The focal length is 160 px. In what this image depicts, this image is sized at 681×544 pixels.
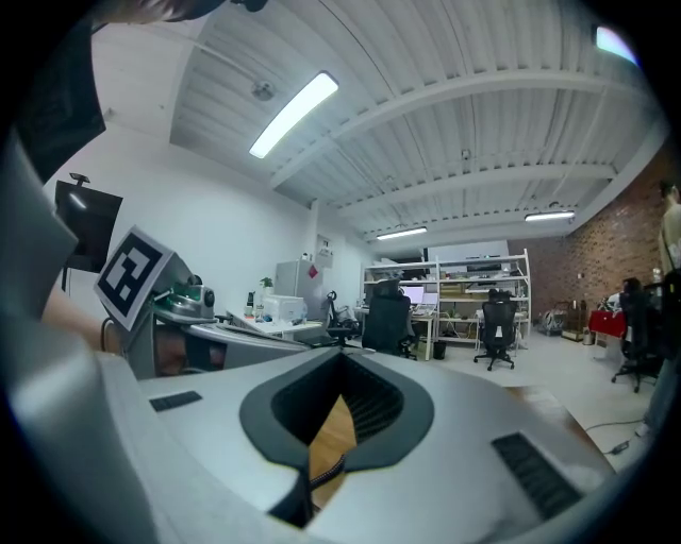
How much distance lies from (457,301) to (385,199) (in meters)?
2.506

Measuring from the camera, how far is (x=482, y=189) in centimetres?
212.8

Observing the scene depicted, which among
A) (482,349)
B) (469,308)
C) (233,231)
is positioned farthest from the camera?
(469,308)

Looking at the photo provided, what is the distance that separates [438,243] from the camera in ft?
12.717

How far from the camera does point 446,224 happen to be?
343.1cm

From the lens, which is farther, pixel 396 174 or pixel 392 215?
pixel 392 215

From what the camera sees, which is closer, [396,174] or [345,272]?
[396,174]

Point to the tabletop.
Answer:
(332, 426)

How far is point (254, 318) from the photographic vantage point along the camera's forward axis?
1523 millimetres

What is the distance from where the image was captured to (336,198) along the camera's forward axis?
10.070 feet

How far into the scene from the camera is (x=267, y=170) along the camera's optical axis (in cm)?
226.0

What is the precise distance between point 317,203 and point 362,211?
93.2cm

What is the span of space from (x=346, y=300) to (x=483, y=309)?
9.052ft

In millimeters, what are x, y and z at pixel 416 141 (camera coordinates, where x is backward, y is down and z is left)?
(-1595, -1605, -954)

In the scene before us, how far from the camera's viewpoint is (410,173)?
7.207 feet

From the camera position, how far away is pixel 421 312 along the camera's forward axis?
102.38 inches

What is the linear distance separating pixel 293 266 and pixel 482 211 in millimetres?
4075

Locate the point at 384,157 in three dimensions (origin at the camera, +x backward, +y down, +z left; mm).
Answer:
(-1957, -1572, -619)
